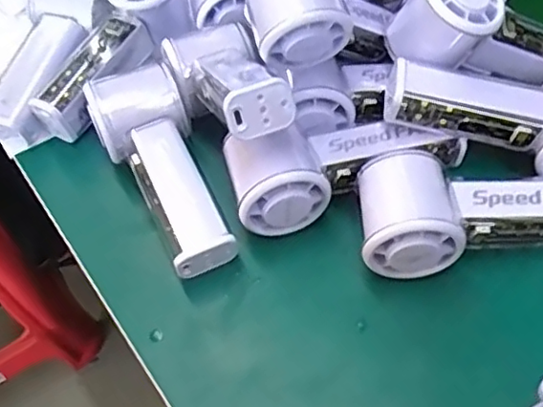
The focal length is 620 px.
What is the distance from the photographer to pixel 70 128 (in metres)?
0.45

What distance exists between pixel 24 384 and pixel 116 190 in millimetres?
731

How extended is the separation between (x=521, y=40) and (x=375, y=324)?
0.21 metres

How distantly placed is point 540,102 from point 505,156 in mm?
40

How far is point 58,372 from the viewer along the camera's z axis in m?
1.06

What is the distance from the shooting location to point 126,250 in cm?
41.5

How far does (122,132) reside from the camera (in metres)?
0.41

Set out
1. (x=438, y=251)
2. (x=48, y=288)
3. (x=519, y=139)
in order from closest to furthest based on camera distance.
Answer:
(x=438, y=251) < (x=519, y=139) < (x=48, y=288)

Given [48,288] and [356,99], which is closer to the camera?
[356,99]

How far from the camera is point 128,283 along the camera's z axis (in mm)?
402

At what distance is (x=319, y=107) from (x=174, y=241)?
127mm

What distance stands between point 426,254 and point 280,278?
0.09 metres

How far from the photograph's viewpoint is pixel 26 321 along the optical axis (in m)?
0.99

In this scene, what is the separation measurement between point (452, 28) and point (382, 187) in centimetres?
11.4

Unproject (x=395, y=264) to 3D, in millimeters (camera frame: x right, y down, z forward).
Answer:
(72, 35, 357)

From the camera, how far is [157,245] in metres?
0.41

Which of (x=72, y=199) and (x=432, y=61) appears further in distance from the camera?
(x=72, y=199)

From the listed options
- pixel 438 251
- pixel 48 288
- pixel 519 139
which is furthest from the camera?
pixel 48 288

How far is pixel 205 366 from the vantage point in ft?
1.16

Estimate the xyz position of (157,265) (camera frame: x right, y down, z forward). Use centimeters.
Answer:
(-7.3, 4.0, 39.8)

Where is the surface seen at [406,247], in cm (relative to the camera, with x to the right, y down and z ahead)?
(7.6, 2.5, 34.2)

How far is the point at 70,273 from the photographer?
107.8 centimetres

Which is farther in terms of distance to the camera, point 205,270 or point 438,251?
point 205,270
